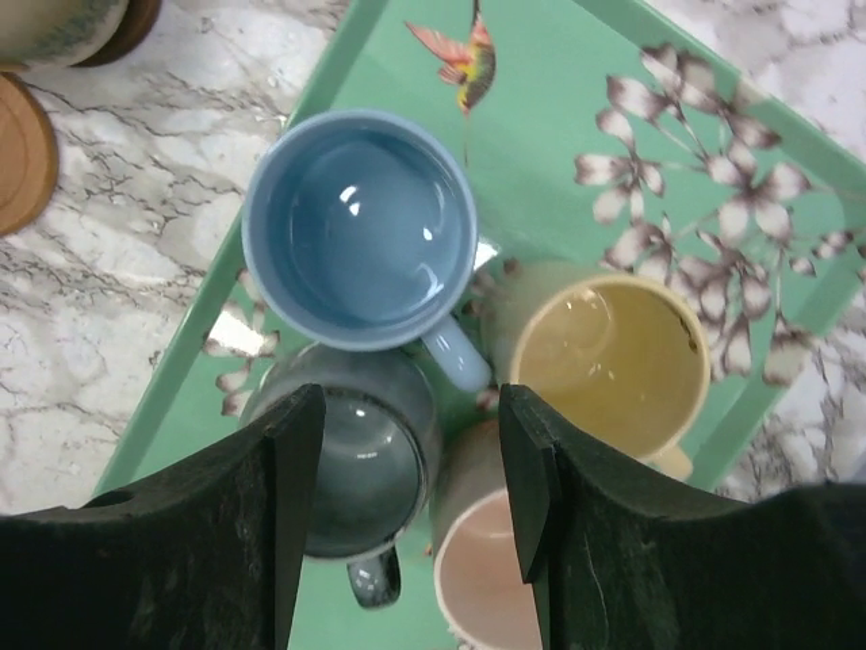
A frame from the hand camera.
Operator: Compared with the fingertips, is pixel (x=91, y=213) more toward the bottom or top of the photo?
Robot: top
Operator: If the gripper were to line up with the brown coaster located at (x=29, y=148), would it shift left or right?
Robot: left
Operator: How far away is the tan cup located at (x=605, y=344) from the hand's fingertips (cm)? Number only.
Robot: 17.8
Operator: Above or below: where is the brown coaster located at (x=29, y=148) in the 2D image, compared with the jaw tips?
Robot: above
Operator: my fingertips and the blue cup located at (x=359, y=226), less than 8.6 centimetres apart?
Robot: no
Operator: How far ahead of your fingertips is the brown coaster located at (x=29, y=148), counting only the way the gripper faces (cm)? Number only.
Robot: 16.3
